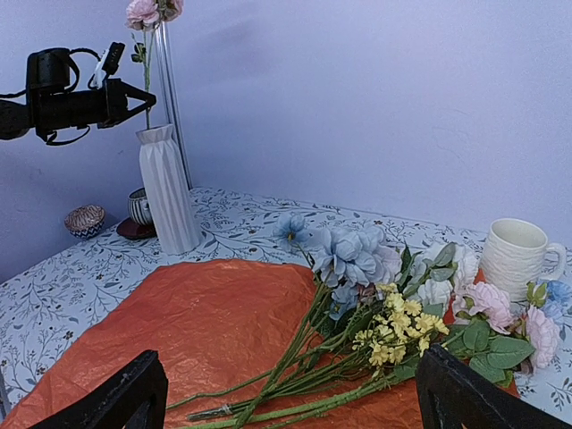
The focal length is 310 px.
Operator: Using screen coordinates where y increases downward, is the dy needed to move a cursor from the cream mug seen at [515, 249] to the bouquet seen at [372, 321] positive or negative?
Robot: positive
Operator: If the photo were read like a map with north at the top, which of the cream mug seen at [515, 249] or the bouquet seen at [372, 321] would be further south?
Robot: the bouquet
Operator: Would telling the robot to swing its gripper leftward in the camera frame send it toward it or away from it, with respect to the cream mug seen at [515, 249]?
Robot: away from it
